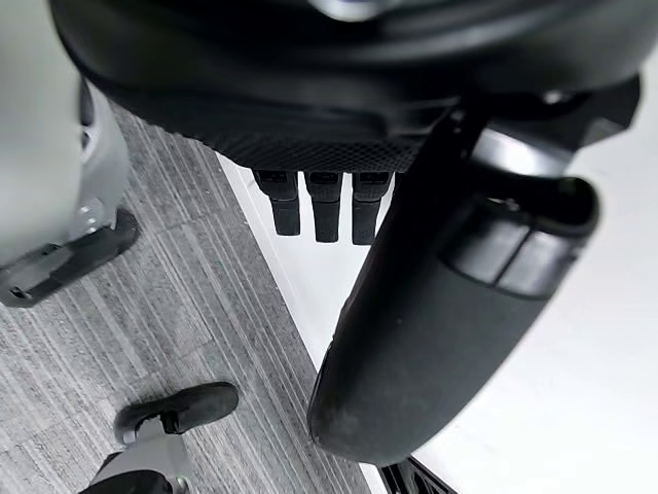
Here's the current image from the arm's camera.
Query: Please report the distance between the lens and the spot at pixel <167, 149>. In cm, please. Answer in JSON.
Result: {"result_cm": 53.9}
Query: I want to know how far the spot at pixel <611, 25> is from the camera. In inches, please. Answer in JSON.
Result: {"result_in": 1.5}
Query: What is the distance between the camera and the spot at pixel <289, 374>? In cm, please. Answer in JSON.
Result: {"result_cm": 64.5}
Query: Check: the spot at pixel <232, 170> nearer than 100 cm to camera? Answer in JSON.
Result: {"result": true}
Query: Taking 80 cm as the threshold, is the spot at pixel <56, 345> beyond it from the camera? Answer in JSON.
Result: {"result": false}
